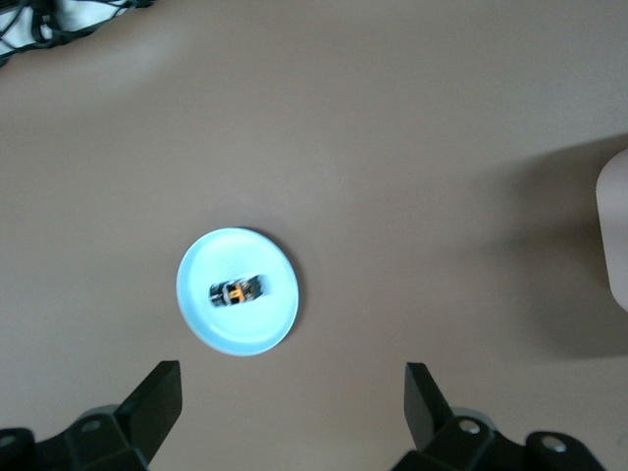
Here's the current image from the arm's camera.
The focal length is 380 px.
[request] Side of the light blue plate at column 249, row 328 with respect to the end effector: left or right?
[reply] The light blue plate at column 249, row 328? left.
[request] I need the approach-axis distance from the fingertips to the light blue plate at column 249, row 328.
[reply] 0.383 m ahead.
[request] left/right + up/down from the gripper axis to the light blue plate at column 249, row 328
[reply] You'd move 0.089 m left and 0.101 m down.
